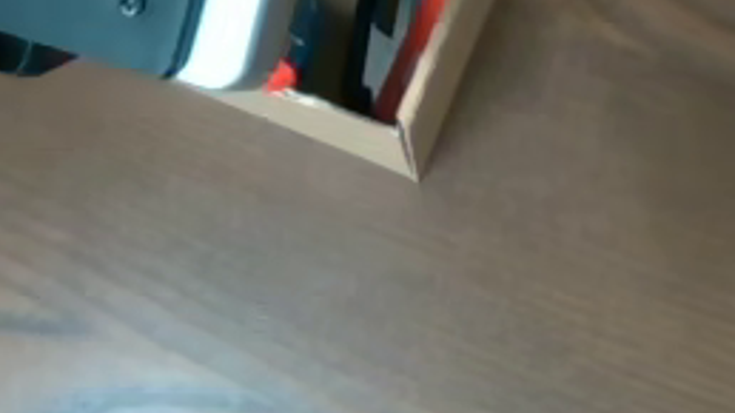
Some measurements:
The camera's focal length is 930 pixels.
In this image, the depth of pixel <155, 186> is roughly 14.5 in.
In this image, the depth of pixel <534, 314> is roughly 13.8 in.
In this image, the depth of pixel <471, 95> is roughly 14.3 in.
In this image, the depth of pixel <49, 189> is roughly 14.7 in.
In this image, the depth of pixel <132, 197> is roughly 14.5 in.
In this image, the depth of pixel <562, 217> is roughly 13.9 in.
